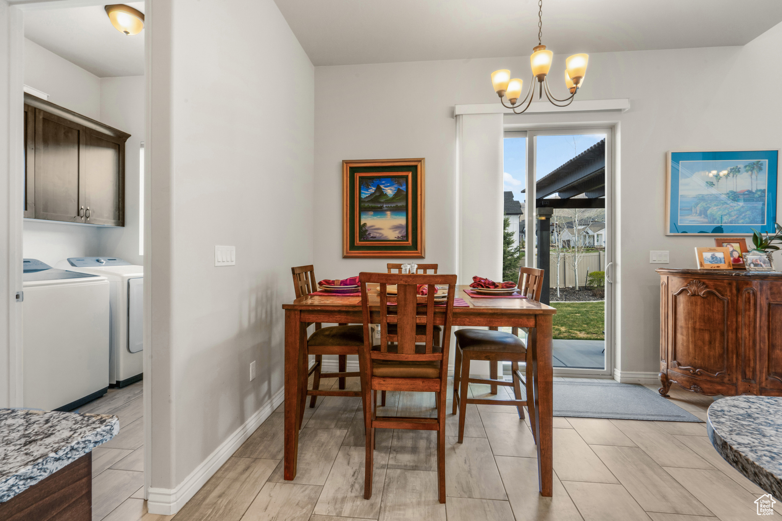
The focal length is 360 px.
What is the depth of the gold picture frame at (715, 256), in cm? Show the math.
Endpoints: (696, 258), (730, 258)
Actual size ≈ 26.1 cm
Size in pixels = 730 - 696 = 34 px
Depth = focal length * actual size / size in pixels = 360 * 26.1 / 34 = 276.4 cm
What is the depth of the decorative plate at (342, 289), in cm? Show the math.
Endpoints: (319, 289), (360, 289)
Actual size ≈ 24.6 cm
Size in pixels = 360 - 319 = 41 px
Depth = focal length * actual size / size in pixels = 360 * 24.6 / 41 = 216.0 cm
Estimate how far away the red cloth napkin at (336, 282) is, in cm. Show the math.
Endpoints: (318, 282), (359, 280)
Actual size ≈ 25.3 cm
Size in pixels = sqrt((359 - 318)^2 + (282 - 280)^2) = 41 px
Depth = focal length * actual size / size in pixels = 360 * 25.3 / 41 = 222.1 cm
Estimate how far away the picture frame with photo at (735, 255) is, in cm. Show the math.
Endpoints: (715, 246), (747, 246)
Actual size ≈ 24.7 cm
Size in pixels = 747 - 715 = 32 px
Depth = focal length * actual size / size in pixels = 360 * 24.7 / 32 = 277.9 cm
